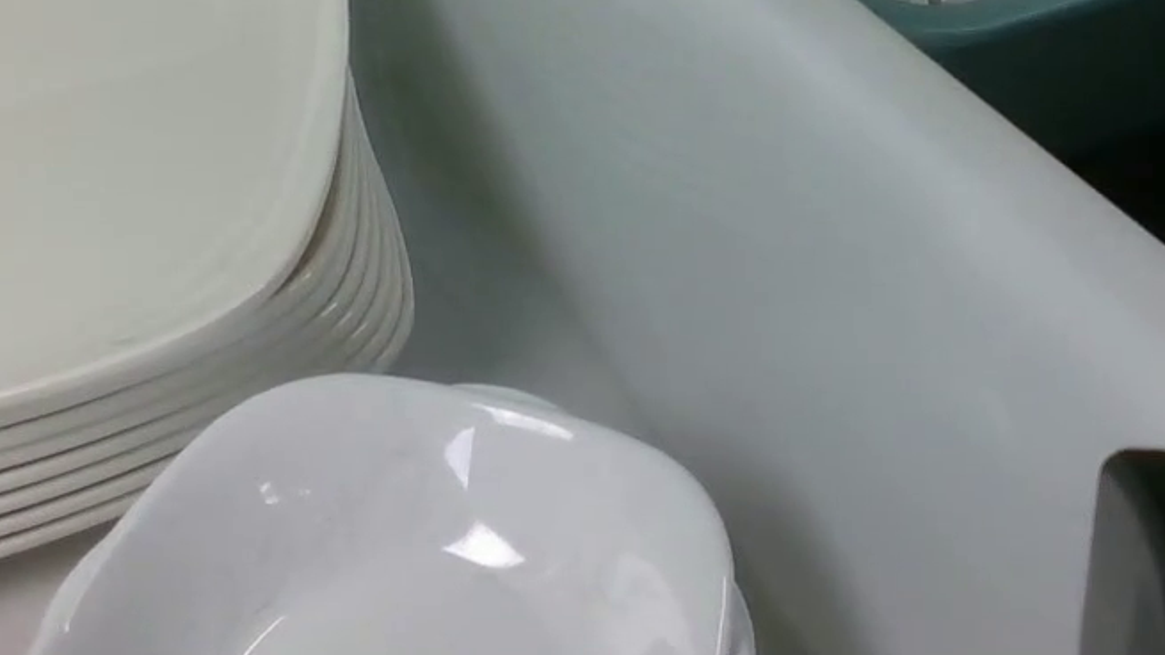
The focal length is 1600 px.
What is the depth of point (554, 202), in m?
0.446
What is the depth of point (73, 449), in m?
0.357
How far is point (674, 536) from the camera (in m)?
0.326
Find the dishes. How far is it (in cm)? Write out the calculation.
Position in the image: (399, 582)
Edge pixels: (79, 567), (733, 567)
Size in the image = 733 - 79 = 654 px
Real size ≈ 13.2 cm
Distance = focal length * real size / size in the image = 1600 * 13.2 / 654 = 32.3 cm
